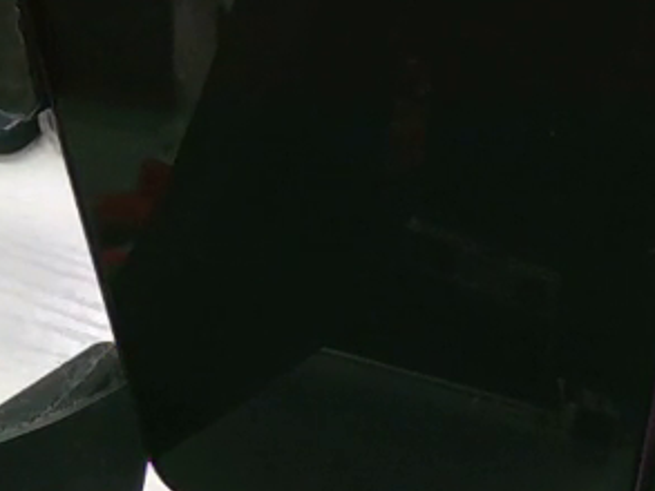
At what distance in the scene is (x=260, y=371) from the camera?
119 millimetres

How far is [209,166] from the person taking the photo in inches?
4.12

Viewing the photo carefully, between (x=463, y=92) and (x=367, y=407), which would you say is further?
(x=367, y=407)

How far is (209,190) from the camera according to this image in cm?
10.6

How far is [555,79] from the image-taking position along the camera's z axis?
0.088 meters

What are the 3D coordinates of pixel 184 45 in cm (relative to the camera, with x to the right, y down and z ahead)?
(-1.4, -2.0, 9.7)

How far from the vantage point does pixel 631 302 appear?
100 millimetres

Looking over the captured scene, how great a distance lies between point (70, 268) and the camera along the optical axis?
32.8cm

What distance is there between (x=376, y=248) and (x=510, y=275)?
0.048ft

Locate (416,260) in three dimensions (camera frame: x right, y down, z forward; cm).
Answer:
(1.0, 0.2, 10.4)

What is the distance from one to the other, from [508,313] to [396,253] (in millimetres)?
14

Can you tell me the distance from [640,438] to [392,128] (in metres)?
0.047

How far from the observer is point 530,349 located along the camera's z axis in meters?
0.107

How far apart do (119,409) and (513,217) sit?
0.061 metres

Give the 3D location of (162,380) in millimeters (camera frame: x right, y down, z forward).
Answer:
(-21, 17, 125)

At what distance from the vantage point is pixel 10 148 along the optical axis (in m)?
0.344

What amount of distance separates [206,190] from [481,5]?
3.7 centimetres

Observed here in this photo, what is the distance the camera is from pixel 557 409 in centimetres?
11.0

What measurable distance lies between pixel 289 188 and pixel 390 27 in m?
0.022

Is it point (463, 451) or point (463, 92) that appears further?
point (463, 451)
